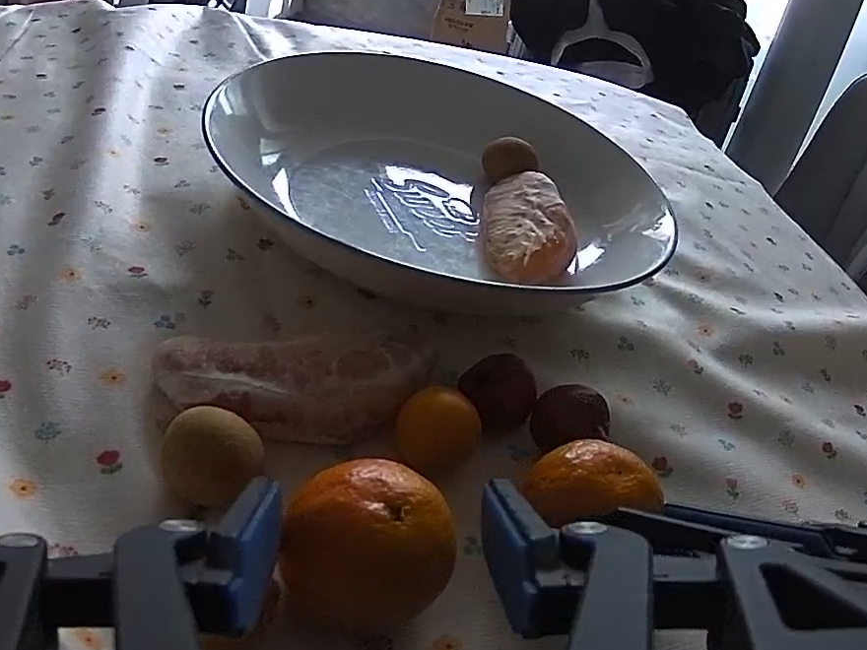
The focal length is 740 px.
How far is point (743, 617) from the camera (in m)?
0.07
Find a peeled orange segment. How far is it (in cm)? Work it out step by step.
Pixel: (527, 227)
Opposite edges: (483, 244), (570, 215)
Apparent size = sqrt((570 - 483)^2 + (244 - 215)^2) = 92 px
Actual size ≈ 3.9 cm
Depth = focal length * actual size / apparent size = 740 * 3.9 / 92 = 31.4 cm
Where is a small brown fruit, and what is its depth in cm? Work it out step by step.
Pixel: (500, 381)
Opposite edges: (480, 359), (523, 423)
Apparent size = sqrt((523 - 480)^2 + (423 - 359)^2) = 77 px
Actual size ≈ 2.4 cm
Depth = focal length * actual size / apparent size = 740 * 2.4 / 77 = 23.1 cm
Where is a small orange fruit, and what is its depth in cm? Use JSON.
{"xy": [368, 551], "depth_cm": 15.4}
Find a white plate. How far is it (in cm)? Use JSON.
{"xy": [357, 151], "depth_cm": 34.5}
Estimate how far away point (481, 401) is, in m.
0.22
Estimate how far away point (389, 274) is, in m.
0.23
